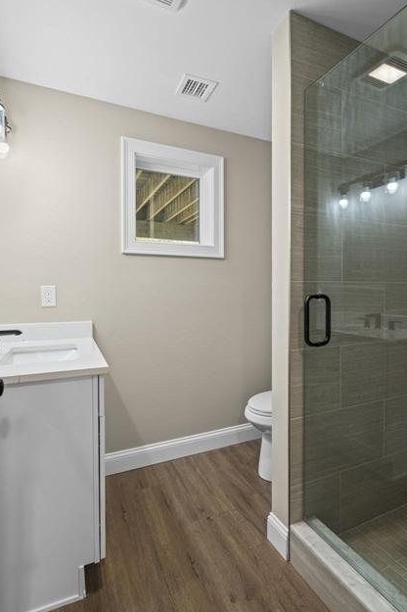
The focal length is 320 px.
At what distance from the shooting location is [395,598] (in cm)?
108

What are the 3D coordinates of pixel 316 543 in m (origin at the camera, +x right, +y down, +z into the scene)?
(0.46, 0.97, 1.34)

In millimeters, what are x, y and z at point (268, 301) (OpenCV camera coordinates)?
(533, -45, 2633)

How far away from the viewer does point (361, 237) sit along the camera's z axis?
1.49 meters

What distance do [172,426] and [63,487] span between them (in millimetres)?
1157

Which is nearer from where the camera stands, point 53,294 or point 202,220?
point 53,294

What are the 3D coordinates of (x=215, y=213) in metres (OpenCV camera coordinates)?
(0.09, -0.69, 2.37)

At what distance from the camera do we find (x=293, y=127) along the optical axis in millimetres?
1413

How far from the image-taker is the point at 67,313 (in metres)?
1.97

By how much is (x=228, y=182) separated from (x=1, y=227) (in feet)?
5.13

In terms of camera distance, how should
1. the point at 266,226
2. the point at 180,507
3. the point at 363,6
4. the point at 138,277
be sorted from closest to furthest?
the point at 363,6 → the point at 180,507 → the point at 138,277 → the point at 266,226

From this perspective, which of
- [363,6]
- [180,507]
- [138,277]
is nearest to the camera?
[363,6]

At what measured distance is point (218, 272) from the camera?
2.43 metres

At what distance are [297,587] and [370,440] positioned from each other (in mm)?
704

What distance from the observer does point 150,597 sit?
128 centimetres

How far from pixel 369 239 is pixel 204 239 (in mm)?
1244

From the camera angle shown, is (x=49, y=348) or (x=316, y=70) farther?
(x=49, y=348)

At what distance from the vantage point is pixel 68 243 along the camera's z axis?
1.96 metres

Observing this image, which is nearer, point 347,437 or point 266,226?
point 347,437

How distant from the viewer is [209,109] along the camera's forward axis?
7.00 feet

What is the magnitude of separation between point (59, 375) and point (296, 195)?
48.2 inches

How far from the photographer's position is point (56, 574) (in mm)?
1218

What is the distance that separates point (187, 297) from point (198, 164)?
3.22 ft
